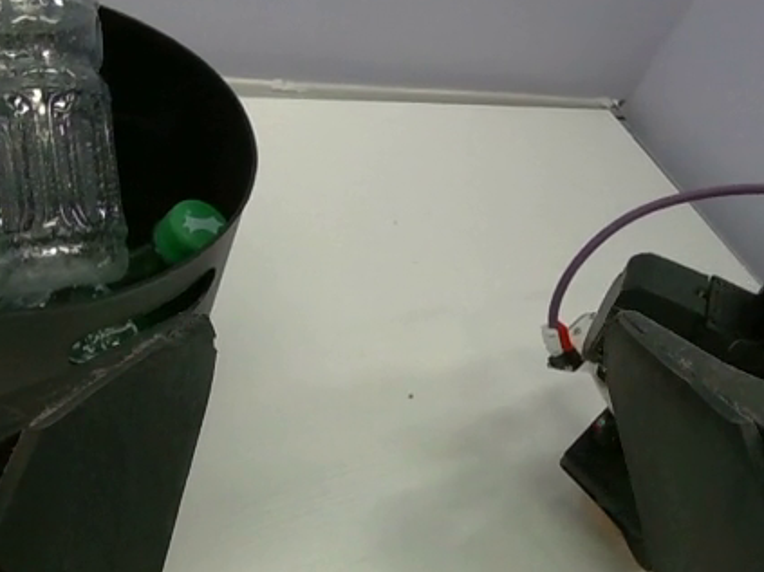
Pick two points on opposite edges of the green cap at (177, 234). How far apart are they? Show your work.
True size: about 3.2 cm
Edges: (156, 249), (215, 210)
Apparent size = sqrt((215 - 156)^2 + (249 - 210)^2) = 71 px
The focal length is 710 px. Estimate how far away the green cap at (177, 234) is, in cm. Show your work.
Distance = focal length * true size / apparent size = 710 * 3.2 / 71 = 32.0 cm
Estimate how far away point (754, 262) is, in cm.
95.3
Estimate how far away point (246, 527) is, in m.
0.440
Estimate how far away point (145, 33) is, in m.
0.347
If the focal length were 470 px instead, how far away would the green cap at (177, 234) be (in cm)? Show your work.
Distance = focal length * true size / apparent size = 470 * 3.2 / 71 = 21.2 cm
